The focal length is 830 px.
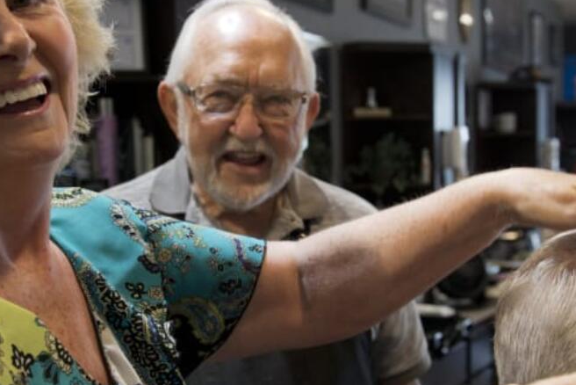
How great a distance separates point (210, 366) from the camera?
1514 millimetres

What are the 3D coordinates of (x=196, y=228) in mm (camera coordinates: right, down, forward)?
(-140, 56, 1257)

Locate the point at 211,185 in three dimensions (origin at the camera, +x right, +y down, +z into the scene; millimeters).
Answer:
(-159, -15, 1709)

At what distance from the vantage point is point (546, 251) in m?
1.23

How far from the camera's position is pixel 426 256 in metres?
1.28

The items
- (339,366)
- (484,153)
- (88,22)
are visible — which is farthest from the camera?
(484,153)

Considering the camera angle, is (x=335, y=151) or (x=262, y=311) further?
(x=335, y=151)

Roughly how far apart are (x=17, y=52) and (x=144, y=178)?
92 centimetres

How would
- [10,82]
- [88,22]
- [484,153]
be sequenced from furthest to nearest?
[484,153], [88,22], [10,82]

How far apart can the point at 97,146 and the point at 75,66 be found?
179 centimetres

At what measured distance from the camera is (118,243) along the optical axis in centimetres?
116

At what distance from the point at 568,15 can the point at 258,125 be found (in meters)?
10.1

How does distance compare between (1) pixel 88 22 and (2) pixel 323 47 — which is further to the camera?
(2) pixel 323 47

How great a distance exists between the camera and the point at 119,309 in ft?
3.48

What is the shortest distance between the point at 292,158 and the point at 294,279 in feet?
1.74

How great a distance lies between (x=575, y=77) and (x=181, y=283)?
10684mm

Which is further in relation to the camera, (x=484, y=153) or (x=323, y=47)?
(x=484, y=153)

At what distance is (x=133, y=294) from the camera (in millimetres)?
1114

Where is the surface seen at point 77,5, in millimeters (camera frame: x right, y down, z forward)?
(-285, -252, 1124)

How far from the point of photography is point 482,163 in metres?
7.43

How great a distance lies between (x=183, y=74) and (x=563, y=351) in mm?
988

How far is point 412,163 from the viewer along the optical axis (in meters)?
4.94

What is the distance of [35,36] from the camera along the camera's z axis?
0.95 metres
